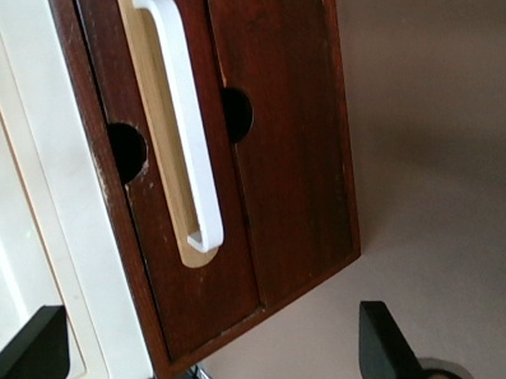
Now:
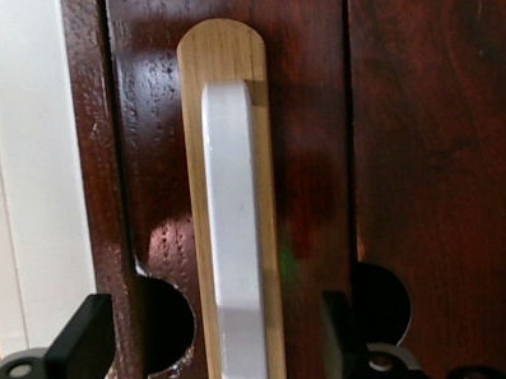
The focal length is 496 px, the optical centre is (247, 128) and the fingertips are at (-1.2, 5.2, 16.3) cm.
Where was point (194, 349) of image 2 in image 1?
[148, 161]
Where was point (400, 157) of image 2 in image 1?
[234, 27]
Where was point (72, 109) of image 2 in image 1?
[53, 23]
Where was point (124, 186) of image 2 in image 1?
[93, 68]
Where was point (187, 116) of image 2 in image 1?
[125, 17]
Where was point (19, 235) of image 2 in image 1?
[31, 112]
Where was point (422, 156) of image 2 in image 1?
[244, 24]
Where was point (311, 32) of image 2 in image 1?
out of view
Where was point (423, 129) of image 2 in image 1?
[242, 10]
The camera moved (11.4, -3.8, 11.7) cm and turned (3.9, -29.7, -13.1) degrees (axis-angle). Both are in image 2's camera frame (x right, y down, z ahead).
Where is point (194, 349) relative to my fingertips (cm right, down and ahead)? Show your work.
In image 1: (148, 161)
Lens distortion: small
With the camera's turn undone = (148, 161) rotated by (-3.9, 29.7, 13.1) degrees = (401, 203)
Disparity in x = 401 - 194 = 207 px
Pixels from centre = 401 - 247 = 154 px
Depth = (focal length * move right - pixels from centre * move ahead) / disparity = (496 * 11.4 - 154 * 11.7) / 207 = (5654.4 - 1801.8) / 207 = 3852.6 / 207 = 18.6 cm
Right of the camera = (x - centre x) * depth / focal length = (194 - 247) * 18.6 / 496 = -2.0 cm
Down from the camera = (y - centre y) * depth / focal length = (349 - 128) * 18.6 / 496 = 8.3 cm
Offset = (right, down, depth) - fingertips = (-2.0, 8.3, 18.6) - (-1.2, 5.2, 16.3) = (-0.8, 3.1, 2.3) cm
Between the fingers? no
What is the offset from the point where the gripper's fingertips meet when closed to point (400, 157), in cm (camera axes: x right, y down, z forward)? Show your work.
In image 1: (234, 27)
Lens distortion: small
With the camera's turn undone = (234, 27) rotated by (-3.9, 29.7, 13.1) degrees = (533, 82)
Disparity in x = 533 - 400 = 133 px
Pixels from centre = 533 - 247 = 286 px
Depth = (focal length * move right - pixels from centre * move ahead) / disparity = (496 * 11.4 - 286 * 11.7) / 133 = (5654.4 - 3346.2) / 133 = 2308.2 / 133 = 17.4 cm
Right of the camera = (x - centre x) * depth / focal length = (400 - 247) * 17.4 / 496 = 5.4 cm
Down from the camera = (y - centre y) * depth / focal length = (157 - 128) * 17.4 / 496 = 1.0 cm
Offset = (right, down, depth) - fingertips = (5.4, 1.0, 17.4) - (-1.2, 5.2, 16.3) = (6.6, -4.2, 1.1) cm
Between the fingers? no
